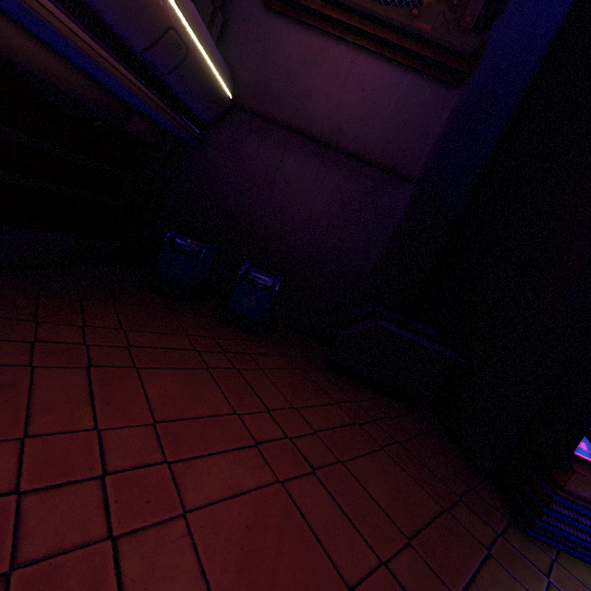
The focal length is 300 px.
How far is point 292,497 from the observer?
100 inches

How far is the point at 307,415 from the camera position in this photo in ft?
12.6

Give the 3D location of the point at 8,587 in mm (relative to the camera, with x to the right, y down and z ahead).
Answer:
(-1359, 1385, 1400)

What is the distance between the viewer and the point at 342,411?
14.1ft

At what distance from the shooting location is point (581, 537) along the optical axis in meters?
3.31

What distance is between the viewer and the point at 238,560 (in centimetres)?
192

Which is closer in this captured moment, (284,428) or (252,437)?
(252,437)

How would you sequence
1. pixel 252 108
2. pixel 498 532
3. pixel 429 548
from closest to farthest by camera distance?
pixel 429 548 < pixel 498 532 < pixel 252 108

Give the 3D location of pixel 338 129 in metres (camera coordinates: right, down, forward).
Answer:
(0.92, -3.53, 6.30)

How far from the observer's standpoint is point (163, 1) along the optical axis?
3.73 m

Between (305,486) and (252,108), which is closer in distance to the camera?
(305,486)

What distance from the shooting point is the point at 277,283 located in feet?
19.3

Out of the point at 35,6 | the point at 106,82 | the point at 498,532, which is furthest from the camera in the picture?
the point at 106,82

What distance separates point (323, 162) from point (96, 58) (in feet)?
13.6

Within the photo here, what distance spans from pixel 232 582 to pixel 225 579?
43 millimetres

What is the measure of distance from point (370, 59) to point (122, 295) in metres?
6.63

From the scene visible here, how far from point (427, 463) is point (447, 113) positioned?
6.48 m

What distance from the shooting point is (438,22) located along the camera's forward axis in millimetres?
5020

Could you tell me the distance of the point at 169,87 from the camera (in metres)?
4.98

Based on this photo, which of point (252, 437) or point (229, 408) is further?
point (229, 408)

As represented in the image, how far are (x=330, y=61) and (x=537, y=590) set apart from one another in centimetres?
841

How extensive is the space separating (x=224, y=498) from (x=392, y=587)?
139 cm

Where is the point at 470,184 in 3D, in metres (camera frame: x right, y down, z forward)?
(4.71, -2.99, 7.95)
